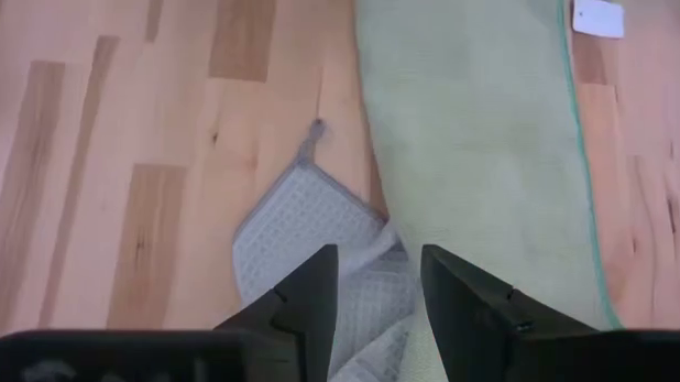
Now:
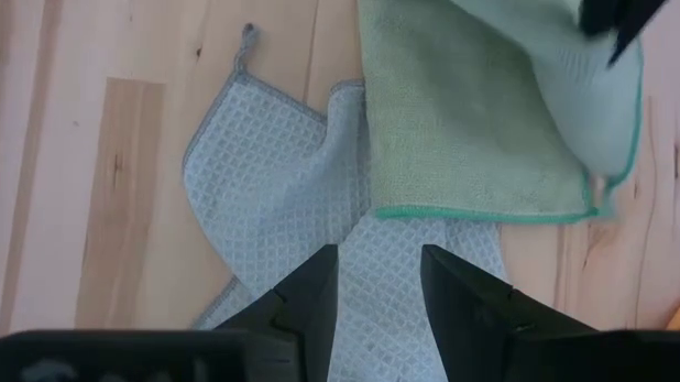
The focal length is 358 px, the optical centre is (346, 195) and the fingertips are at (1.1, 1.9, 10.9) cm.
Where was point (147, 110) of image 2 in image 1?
[169, 192]
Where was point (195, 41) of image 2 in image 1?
[212, 126]
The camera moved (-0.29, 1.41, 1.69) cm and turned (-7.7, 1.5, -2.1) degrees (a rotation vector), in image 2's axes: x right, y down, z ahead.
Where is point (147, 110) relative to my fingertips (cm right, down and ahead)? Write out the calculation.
Match in image 1: (169, 192)
Lens distortion: small
With the camera's turn undone = (169, 192) rotated by (7.7, -1.5, 2.1) degrees = (156, 136)
Disparity in y = 136 - 110 = 26 px
Pixels from centre = 136 - 195 = -59 px
Depth = (focal length * move down - pixels from centre * move ahead) / disparity = (358 * 1.41 - (-59) * 1.69) / 26 = (504.78 - (-99.71)) / 26 = 604.49 / 26 = 23.2 cm
Right of the camera ≈ -13.0 cm
Down from the camera ≈ -5.6 cm
From the fingertips = (right, down, depth) - fingertips = (-13.0, -5.6, 23.2) - (1.1, 1.9, 10.9) = (-14.1, -7.5, 12.3) cm
If I closed now, would that point be between the fingertips? no
